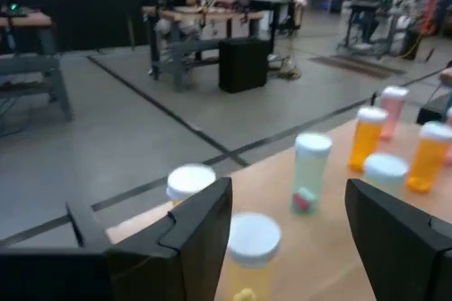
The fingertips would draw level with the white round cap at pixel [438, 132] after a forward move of 139 millimetres.
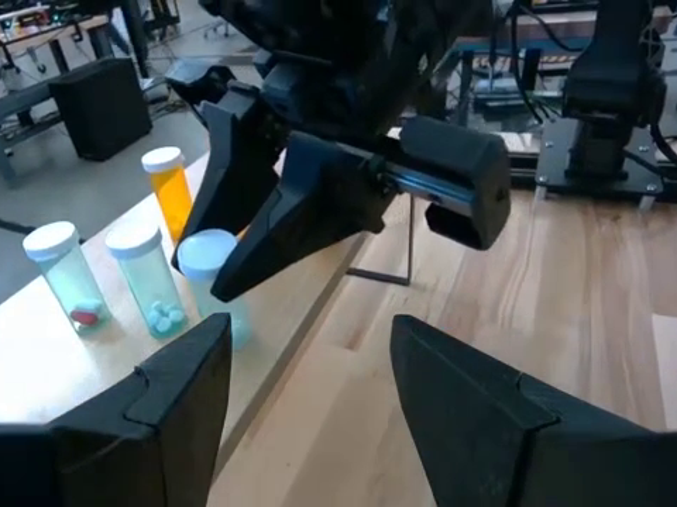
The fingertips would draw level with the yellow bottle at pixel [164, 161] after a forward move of 206 millimetres.
